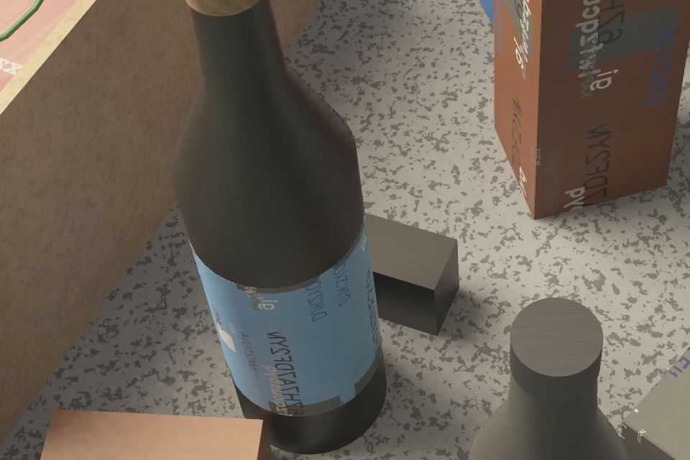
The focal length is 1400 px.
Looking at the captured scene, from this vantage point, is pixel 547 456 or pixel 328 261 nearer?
pixel 547 456

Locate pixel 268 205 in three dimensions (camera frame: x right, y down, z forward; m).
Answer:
(-0.029, -0.010, 0.536)

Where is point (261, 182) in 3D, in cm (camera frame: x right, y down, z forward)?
(-3.2, -1.8, 53.1)

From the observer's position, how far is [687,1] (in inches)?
25.72

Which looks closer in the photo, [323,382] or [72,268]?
[323,382]

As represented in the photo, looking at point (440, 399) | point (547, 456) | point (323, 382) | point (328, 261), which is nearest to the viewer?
point (547, 456)

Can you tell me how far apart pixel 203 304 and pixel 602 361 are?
8.38 inches

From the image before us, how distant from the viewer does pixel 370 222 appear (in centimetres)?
71.9

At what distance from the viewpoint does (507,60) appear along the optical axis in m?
0.73

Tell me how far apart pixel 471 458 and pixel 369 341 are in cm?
12.9

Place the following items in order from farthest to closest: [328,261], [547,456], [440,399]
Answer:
1. [440,399]
2. [328,261]
3. [547,456]

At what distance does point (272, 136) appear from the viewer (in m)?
0.52

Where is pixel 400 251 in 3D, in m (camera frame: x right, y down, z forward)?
(0.028, 0.011, 0.707)

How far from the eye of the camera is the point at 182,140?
1.802 feet

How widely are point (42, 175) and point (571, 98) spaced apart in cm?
25.9

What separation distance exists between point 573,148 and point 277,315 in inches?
8.36

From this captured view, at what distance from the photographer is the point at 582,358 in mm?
448

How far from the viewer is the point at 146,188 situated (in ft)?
2.48

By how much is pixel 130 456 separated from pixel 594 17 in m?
0.30

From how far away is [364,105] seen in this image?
0.82 m

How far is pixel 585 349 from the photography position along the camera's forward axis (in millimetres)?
450
